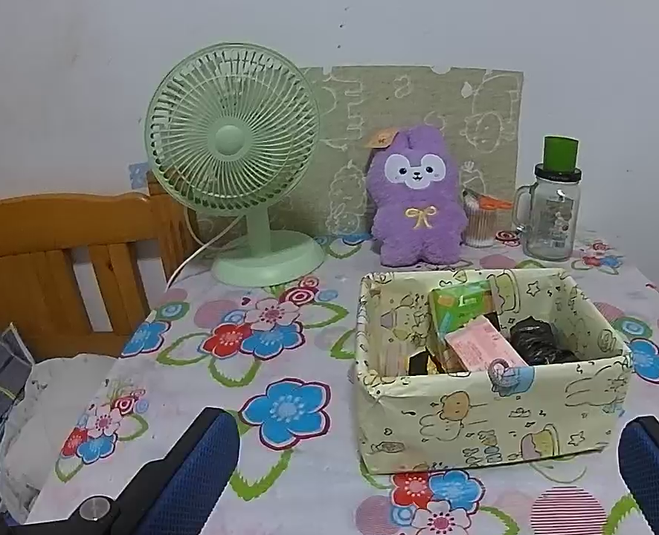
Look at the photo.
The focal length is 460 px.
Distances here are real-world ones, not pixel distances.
The point at (x=68, y=397) lies at a distance from the point at (x=518, y=151) of about 80.9cm.
Going straight from the point at (x=424, y=69) to the point at (x=47, y=217) covers 74.3cm.
The point at (x=68, y=397) appears at a camera distance of 55.9cm.
The point at (x=493, y=441) has a depth from the camera of 29.4cm.
Measured in 3D, the distance from the point at (x=135, y=299) to the point at (x=493, y=441) is 73.8cm.
Comparing the point at (x=135, y=299) with the point at (x=102, y=452), the nearer to the camera is the point at (x=102, y=452).
The point at (x=47, y=217) lies at roughly 77.3cm from the camera.
The point at (x=518, y=151) sits 71.6cm from the camera.
